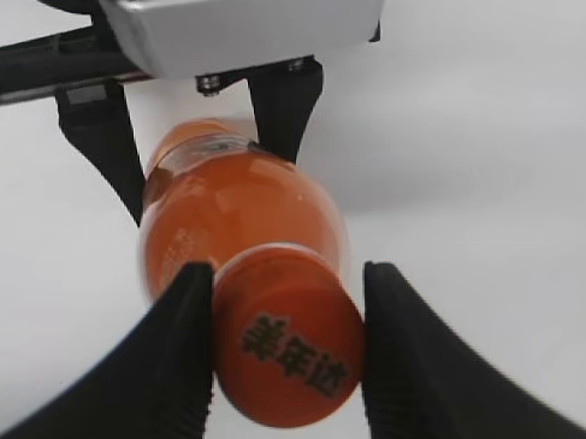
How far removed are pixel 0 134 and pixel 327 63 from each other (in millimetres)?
178

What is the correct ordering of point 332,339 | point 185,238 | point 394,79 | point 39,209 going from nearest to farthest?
point 332,339, point 185,238, point 39,209, point 394,79

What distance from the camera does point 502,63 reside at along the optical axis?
0.36 metres

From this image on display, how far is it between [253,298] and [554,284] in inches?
13.84

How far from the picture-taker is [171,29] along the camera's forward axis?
0.14 m

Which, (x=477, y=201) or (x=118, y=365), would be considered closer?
(x=118, y=365)

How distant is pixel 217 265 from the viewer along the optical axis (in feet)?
0.46

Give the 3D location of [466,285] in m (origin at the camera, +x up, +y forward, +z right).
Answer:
(-0.043, 0.390, 0.113)

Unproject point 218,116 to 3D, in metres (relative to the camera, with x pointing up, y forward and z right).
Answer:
(0.058, 0.328, -0.042)

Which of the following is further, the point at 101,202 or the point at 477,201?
the point at 477,201

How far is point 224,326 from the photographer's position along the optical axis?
11.0cm

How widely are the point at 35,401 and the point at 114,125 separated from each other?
0.20m

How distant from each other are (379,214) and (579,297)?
0.534ft

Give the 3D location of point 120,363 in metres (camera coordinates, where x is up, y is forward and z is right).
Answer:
(-0.020, 0.084, -0.024)

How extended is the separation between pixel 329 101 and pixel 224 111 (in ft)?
0.20

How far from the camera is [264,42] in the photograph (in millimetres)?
146

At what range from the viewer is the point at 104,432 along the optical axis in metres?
0.07

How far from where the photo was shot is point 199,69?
14.8 centimetres

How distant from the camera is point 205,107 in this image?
0.33 metres

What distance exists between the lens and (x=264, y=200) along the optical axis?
156mm

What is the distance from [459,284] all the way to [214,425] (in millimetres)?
178

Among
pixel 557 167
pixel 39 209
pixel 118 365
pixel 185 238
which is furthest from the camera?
pixel 557 167

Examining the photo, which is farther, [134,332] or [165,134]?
[165,134]
